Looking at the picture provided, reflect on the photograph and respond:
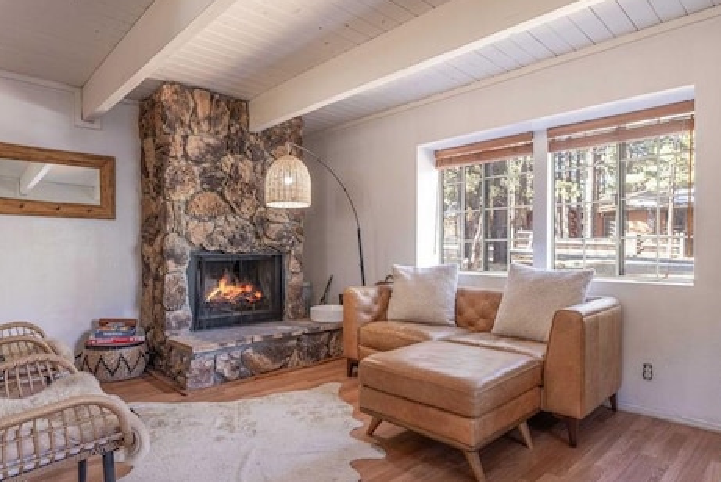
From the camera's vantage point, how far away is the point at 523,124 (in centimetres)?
343

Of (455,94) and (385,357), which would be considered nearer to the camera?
(385,357)

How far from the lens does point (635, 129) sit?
307 centimetres

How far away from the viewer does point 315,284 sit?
5.21 meters

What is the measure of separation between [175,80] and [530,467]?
3584 mm

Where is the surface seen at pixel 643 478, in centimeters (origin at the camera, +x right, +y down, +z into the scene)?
(129, 108, 204)

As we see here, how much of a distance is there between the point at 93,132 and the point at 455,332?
339 cm

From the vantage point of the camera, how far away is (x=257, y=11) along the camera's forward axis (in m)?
2.56

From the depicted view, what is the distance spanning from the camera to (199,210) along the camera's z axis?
12.4 ft

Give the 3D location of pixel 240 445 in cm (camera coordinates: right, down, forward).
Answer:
(-63, 107, 228)

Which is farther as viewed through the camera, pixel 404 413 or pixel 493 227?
pixel 493 227

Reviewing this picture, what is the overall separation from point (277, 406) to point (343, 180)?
2.62 m

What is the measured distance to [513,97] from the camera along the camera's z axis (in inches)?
136

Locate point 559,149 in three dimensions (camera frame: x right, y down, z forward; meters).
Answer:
(1.46, -0.67, 3.42)

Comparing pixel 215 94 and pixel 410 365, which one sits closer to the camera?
pixel 410 365

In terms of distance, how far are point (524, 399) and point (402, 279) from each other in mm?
1529

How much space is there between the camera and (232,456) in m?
2.16

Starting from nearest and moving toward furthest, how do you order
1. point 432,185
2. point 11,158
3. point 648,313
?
point 648,313
point 11,158
point 432,185

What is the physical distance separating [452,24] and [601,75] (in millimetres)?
1204

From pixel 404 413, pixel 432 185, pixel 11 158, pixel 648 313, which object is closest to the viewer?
pixel 404 413

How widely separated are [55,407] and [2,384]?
1.04 metres

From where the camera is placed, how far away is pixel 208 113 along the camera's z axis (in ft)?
12.6

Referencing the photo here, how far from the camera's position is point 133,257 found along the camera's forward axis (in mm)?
3954
